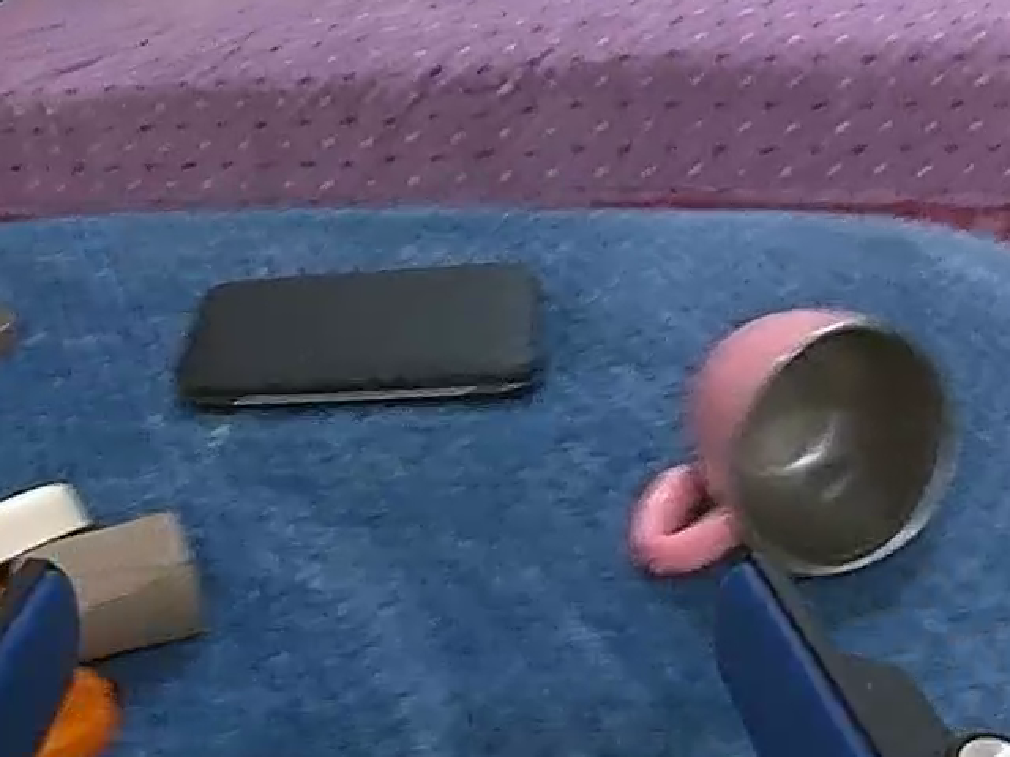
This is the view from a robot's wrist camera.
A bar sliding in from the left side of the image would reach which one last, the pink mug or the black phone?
The pink mug

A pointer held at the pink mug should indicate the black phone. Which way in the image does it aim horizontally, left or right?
Left

